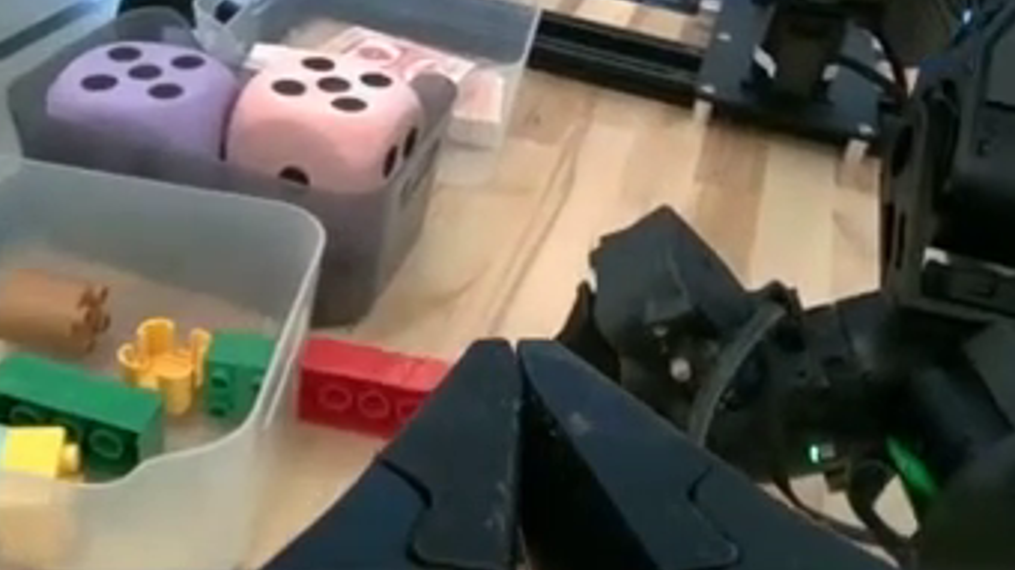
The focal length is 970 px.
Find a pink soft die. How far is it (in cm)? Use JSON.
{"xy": [326, 117], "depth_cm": 46.6}
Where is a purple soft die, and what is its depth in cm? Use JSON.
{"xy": [147, 91], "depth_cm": 46.7}
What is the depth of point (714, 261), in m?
0.332
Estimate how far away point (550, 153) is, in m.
0.631
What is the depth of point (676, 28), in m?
0.822
